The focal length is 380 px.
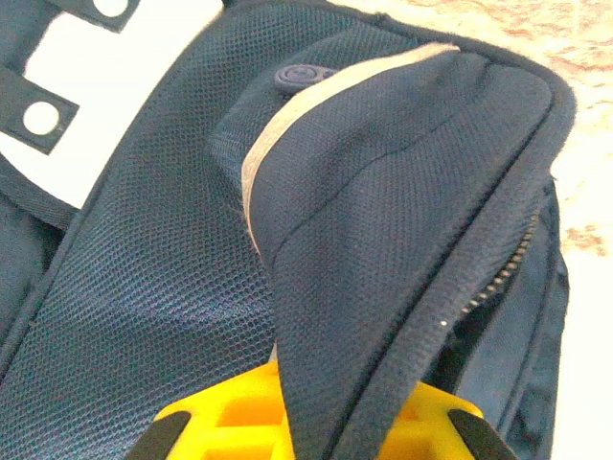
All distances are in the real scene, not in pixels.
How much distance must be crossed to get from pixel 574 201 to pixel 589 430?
0.618 feet

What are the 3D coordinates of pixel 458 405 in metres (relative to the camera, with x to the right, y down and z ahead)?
(0.026, 0.030, 0.064)

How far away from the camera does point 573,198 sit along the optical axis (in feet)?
1.104

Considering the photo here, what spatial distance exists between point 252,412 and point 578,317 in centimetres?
34.0

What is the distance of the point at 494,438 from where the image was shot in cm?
5.5

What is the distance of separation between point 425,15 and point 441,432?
0.399 meters

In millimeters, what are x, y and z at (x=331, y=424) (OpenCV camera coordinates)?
(4, 30, 58)

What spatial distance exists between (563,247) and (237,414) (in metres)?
0.349

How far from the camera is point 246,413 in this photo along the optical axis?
7.2cm

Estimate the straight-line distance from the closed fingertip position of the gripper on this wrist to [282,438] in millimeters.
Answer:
37

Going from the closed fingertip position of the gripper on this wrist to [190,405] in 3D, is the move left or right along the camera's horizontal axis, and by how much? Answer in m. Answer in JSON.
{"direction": "left", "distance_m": 0.022}

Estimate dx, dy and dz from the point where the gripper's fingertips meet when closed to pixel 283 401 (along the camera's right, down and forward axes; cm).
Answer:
(-0.6, -0.3, -2.5)

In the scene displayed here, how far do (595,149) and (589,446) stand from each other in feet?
0.848

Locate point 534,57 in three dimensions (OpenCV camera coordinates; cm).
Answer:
(23.3, -17.4, 37.5)

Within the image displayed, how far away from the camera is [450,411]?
0.062m

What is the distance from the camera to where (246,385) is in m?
0.073

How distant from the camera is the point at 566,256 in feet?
1.058

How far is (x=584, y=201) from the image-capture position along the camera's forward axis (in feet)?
1.108

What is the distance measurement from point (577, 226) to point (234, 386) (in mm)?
366

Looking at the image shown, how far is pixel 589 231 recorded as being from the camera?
1.088 feet

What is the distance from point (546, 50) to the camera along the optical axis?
38.2cm
